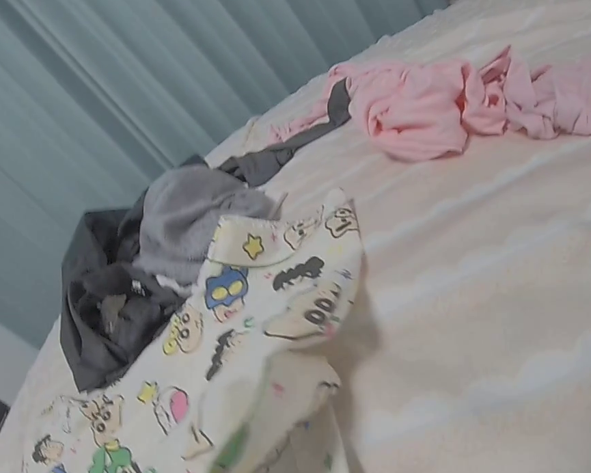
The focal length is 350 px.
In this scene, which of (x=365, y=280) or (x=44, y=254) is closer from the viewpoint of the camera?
(x=365, y=280)

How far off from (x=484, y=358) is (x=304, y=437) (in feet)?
0.319

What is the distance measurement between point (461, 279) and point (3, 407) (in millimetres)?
2524

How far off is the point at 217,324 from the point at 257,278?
0.171 feet

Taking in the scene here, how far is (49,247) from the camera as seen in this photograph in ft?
5.566

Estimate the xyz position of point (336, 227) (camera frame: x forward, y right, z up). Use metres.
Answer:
(0.303, 0.035, 0.008)

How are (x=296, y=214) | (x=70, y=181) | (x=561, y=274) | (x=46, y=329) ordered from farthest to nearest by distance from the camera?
(x=46, y=329) → (x=70, y=181) → (x=296, y=214) → (x=561, y=274)

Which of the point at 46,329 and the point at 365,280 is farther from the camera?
the point at 46,329

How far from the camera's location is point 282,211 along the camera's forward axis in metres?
0.432

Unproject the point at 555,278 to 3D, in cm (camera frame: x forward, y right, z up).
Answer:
(15.5, 13.3, -1.5)

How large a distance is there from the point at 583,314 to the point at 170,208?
1.306 ft

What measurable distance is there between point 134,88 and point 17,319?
5.431ft

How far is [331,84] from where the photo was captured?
2.013ft

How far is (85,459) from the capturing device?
280 mm

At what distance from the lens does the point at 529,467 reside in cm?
9.7

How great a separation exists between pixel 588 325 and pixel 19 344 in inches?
109.12

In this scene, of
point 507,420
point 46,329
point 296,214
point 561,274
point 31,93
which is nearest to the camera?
point 507,420

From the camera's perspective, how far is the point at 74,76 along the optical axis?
1321mm

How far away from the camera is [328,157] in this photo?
18.92 inches

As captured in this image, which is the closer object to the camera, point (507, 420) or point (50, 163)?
point (507, 420)

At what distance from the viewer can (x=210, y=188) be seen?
0.456m

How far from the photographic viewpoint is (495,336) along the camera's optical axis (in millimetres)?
151

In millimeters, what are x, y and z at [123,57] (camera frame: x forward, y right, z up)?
(1314, -666, 733)
